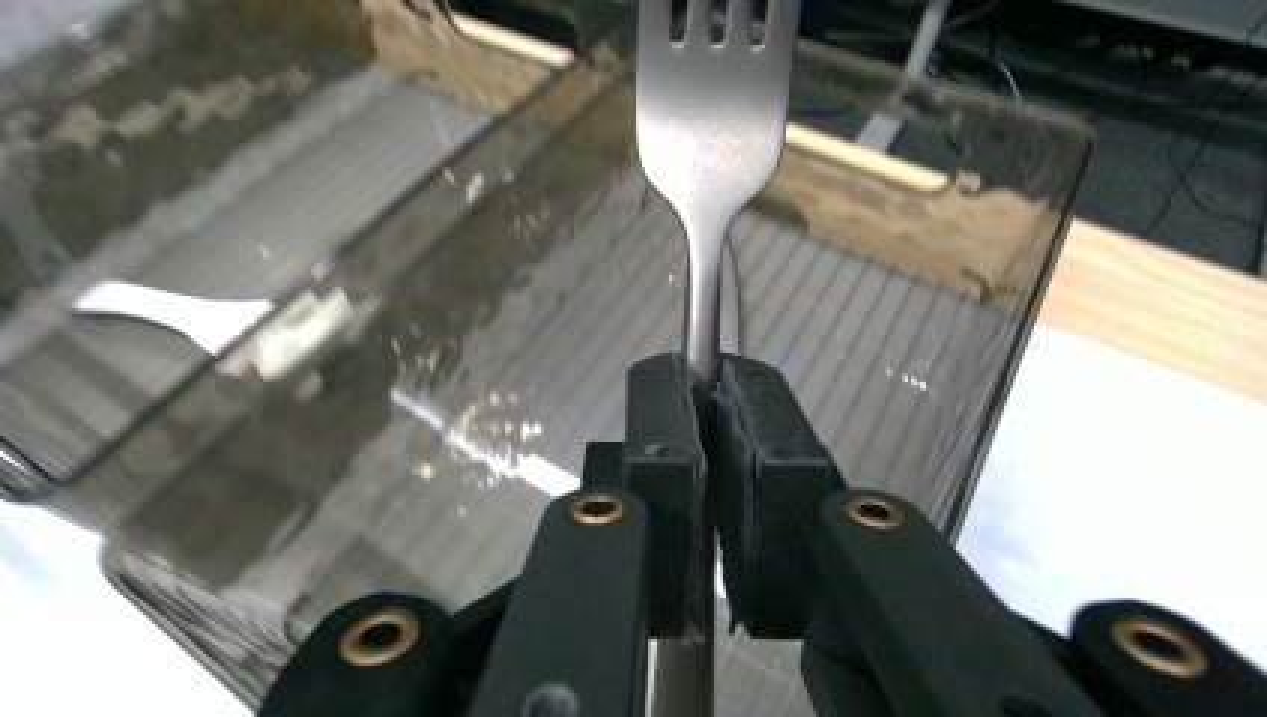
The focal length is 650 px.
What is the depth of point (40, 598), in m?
0.20
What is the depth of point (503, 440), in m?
0.23
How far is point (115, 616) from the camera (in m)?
0.20
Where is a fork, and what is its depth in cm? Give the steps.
Position in the image: (709, 82)
Edge pixels: (692, 364), (717, 43)
Apparent size = √((717 - 692)² + (364 - 43)²) = 322 px
Real size ≈ 4.5 cm
Depth = focal length × real size / apparent size = 650 × 4.5 / 322 = 9.1 cm
